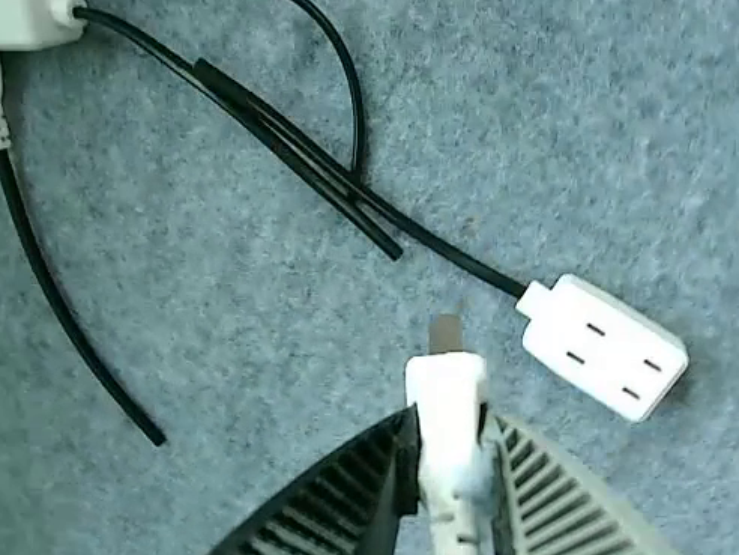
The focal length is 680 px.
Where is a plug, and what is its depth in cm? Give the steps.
Pixel: (588, 336)
Opposite edges: (523, 295), (669, 389)
Size in pixels = sqrt((669 - 523)^2 + (389 - 295)^2) = 174 px
True size: about 5.6 cm
Depth = focal length * true size / size in pixels = 680 * 5.6 / 174 = 21.9 cm
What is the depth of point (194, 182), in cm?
24.5
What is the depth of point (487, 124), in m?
0.222
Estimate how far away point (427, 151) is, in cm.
22.8
